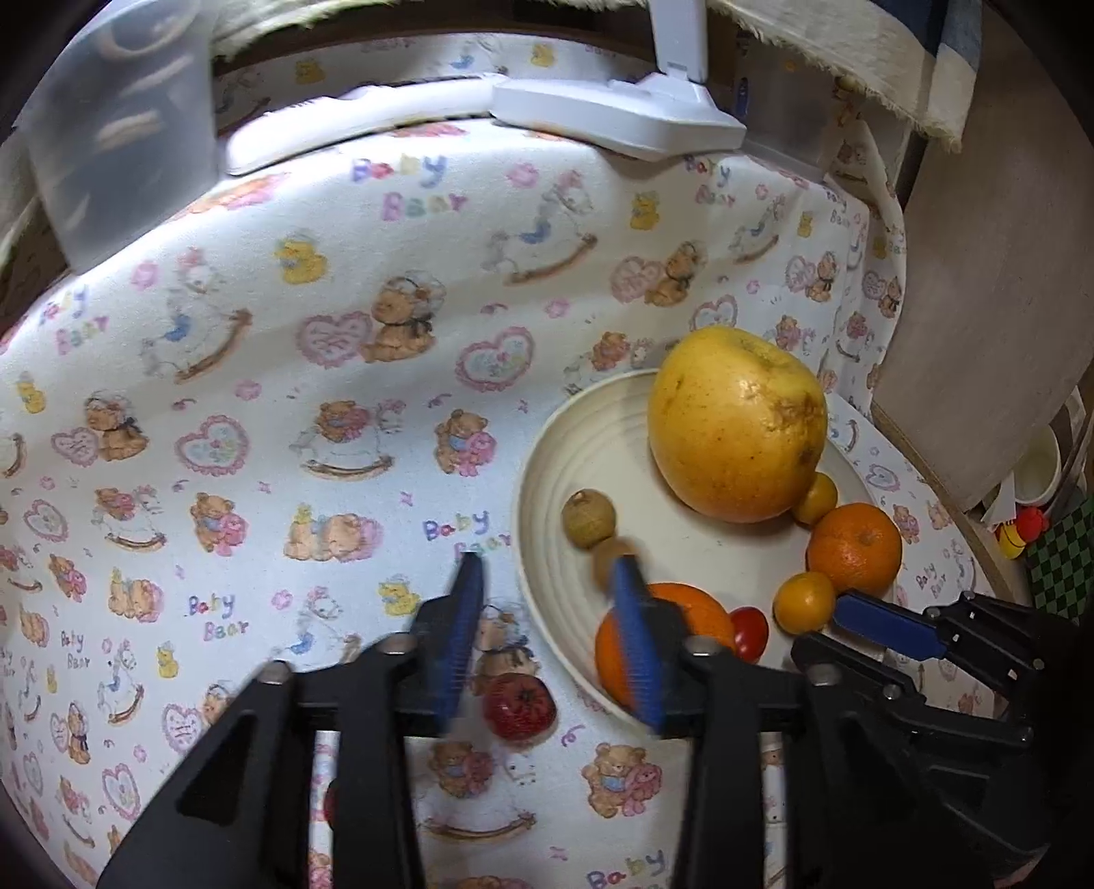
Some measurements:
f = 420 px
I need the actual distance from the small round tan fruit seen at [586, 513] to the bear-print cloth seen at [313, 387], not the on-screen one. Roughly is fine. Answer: Around 12 centimeters
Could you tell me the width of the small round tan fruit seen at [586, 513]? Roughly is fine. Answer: Around 2 centimeters
